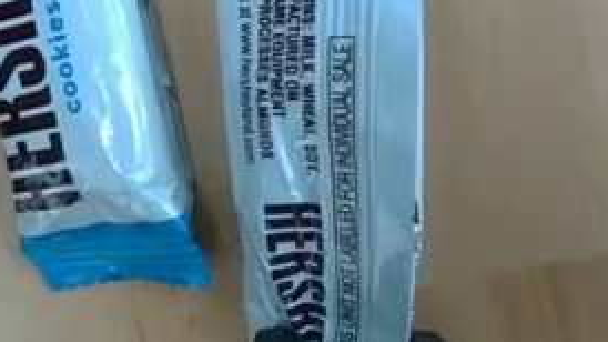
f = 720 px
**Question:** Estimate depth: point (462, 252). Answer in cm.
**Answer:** 10.7 centimetres

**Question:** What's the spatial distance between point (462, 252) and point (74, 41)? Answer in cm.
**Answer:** 6.4 centimetres

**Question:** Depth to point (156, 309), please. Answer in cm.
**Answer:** 12.0 centimetres

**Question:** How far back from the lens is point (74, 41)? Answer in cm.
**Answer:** 10.6 centimetres

